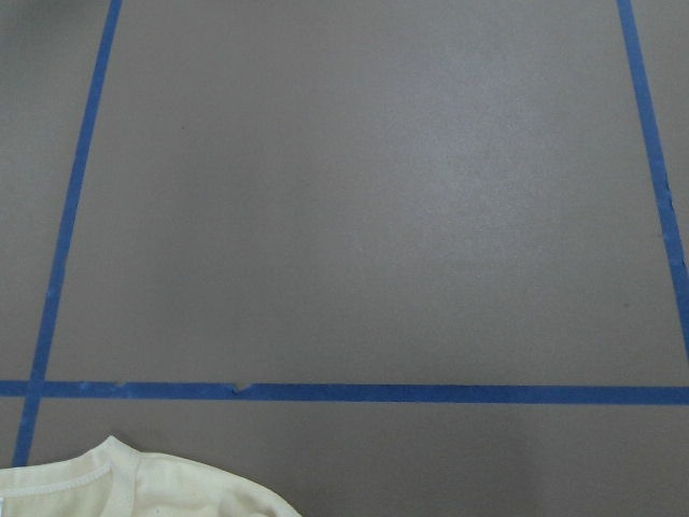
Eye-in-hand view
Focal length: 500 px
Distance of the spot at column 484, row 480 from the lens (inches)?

Roughly 10.7 in

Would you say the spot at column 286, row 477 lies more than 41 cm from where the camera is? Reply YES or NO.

NO

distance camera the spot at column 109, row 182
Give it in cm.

Roughly 35.4 cm

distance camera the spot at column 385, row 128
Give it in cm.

Roughly 34.9 cm

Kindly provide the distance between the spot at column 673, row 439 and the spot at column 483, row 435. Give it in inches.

Roughly 4.0 in

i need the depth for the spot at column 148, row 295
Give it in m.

Roughly 0.322 m

